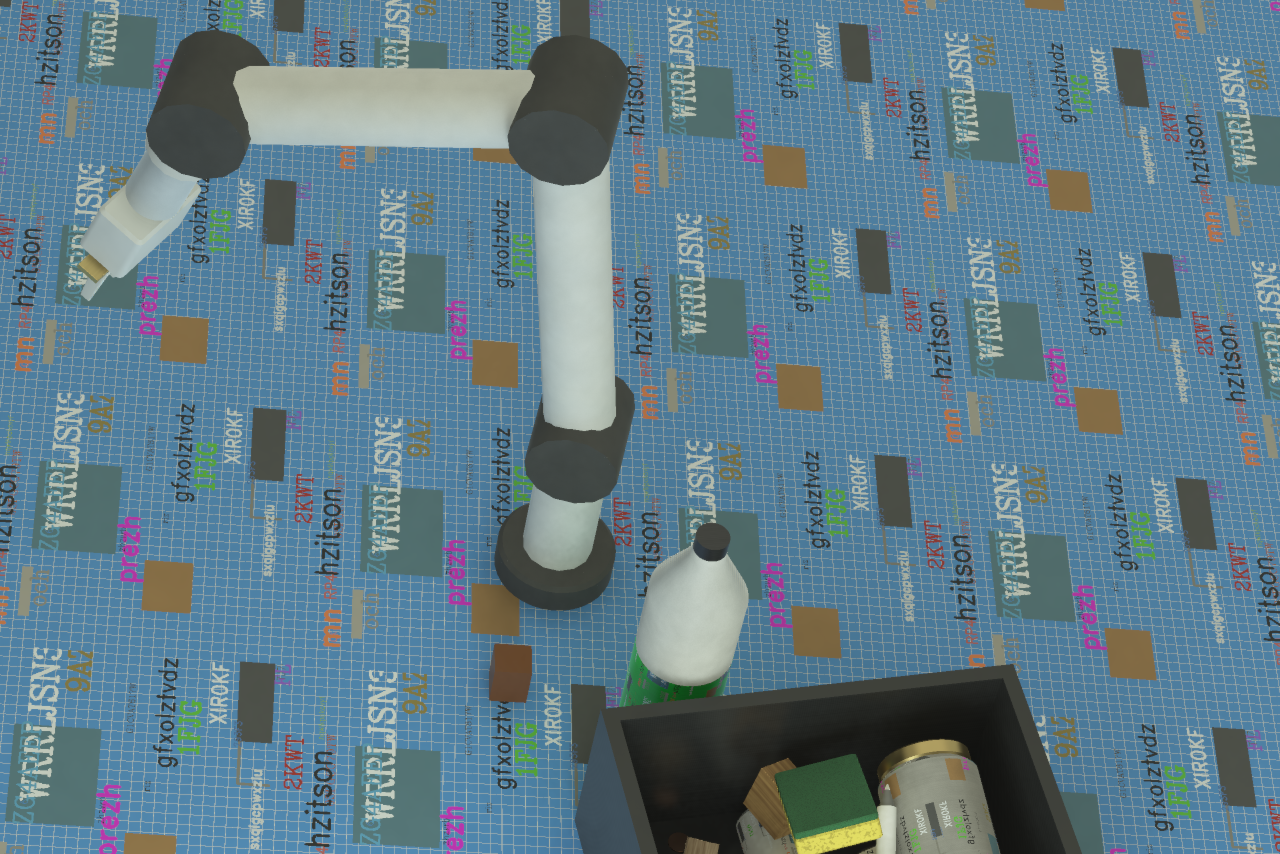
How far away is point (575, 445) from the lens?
11.393 feet

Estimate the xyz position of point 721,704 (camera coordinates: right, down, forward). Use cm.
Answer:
(7.1, 24.1, 338.8)

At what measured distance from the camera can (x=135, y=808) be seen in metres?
3.43

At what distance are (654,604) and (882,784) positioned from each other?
10.07 inches

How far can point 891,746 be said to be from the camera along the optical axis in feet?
11.47

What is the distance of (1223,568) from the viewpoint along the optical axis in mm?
3798

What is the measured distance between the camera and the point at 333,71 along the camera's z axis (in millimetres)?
3240

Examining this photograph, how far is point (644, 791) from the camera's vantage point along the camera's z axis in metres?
3.46

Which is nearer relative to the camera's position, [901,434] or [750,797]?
[750,797]

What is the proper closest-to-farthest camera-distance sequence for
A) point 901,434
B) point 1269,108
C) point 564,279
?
point 564,279 < point 901,434 < point 1269,108

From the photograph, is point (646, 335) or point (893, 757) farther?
point (646, 335)

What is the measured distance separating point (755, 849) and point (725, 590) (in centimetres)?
25.5

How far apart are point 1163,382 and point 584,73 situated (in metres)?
0.97

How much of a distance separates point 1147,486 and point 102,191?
108.1 centimetres

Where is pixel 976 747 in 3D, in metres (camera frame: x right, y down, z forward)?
(0.305, 0.290, 3.532)

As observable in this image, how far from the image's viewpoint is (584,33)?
4.15 m

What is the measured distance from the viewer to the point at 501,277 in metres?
3.90
